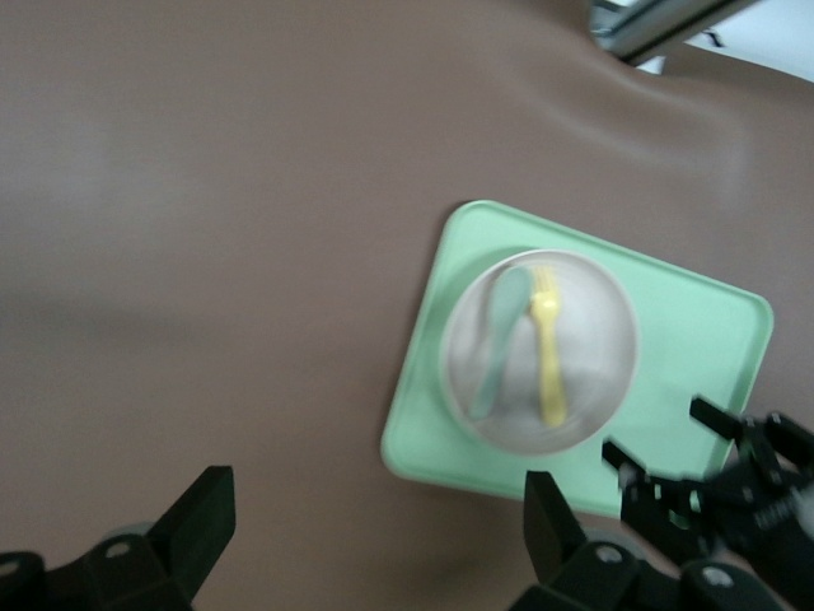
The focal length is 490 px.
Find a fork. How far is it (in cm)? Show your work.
Pixel: (547, 304)
Edges: (543, 266), (551, 425)
Apparent size = sqrt((551 - 543)^2 + (425 - 266)^2) = 159 px
Real size: about 15.2 cm
Distance from the camera = focal length * real size / apparent size = 490 * 15.2 / 159 = 46.8 cm
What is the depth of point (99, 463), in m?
0.411
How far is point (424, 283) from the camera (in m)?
0.449
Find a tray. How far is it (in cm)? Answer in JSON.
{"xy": [705, 330], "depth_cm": 51.1}
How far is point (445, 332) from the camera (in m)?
0.451
